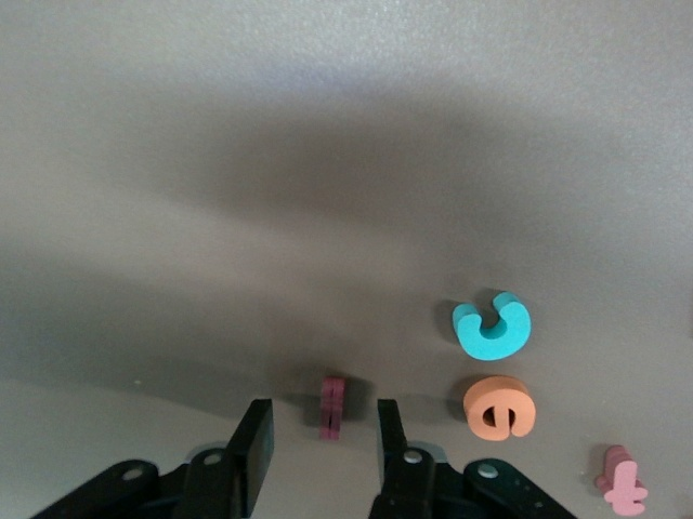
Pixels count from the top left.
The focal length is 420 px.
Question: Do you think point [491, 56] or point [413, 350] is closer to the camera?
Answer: point [491, 56]

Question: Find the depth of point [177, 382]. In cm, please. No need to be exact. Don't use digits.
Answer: sixteen centimetres

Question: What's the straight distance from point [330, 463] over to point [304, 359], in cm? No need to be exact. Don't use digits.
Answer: five centimetres

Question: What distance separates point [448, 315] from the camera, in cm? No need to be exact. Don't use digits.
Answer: fifteen centimetres

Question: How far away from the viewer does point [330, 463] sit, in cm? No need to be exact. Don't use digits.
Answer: seventeen centimetres

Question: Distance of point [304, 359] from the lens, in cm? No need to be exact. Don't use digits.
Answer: fifteen centimetres

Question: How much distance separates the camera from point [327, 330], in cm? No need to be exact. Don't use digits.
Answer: fifteen centimetres

